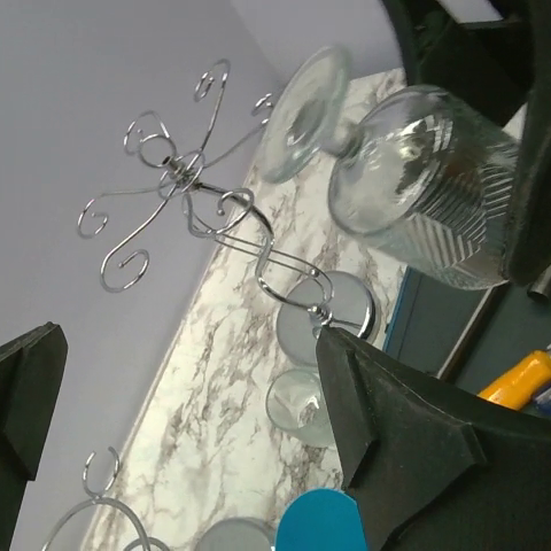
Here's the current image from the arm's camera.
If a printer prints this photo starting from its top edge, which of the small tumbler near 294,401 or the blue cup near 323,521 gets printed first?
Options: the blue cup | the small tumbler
the small tumbler
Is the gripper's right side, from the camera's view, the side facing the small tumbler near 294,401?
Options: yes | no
yes
